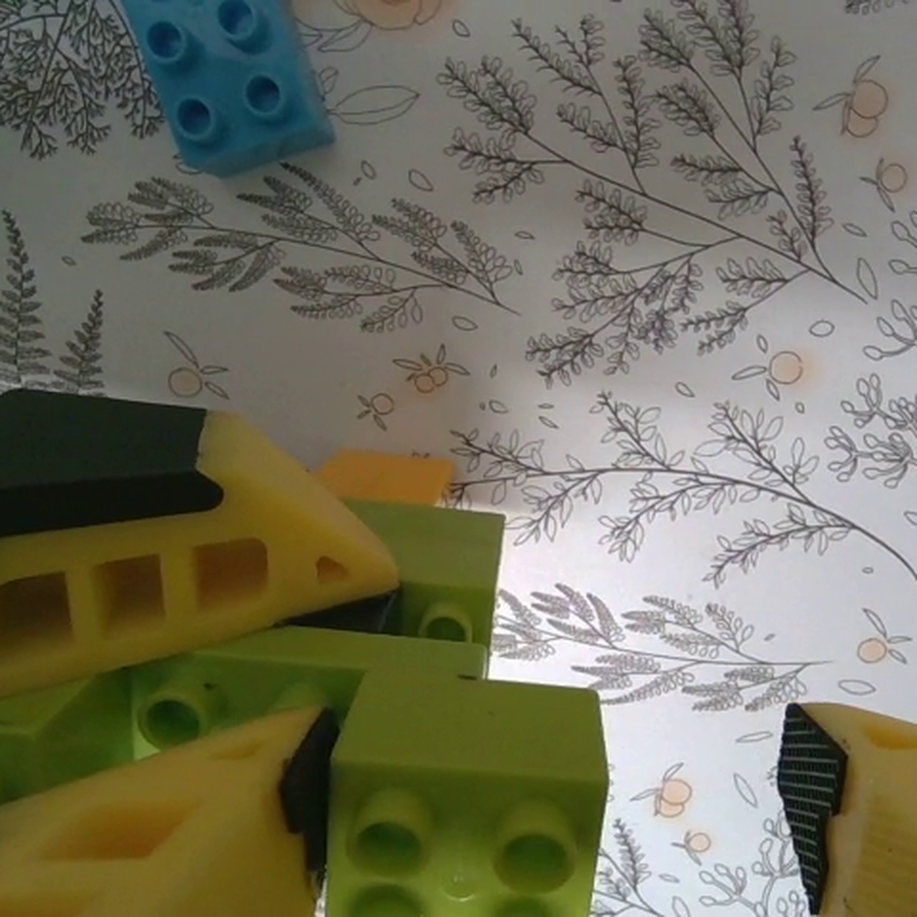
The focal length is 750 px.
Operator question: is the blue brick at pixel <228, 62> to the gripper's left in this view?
Yes.
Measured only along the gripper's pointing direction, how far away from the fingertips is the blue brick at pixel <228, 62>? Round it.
Around 4 in.
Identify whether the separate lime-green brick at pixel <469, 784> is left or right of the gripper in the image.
Left.
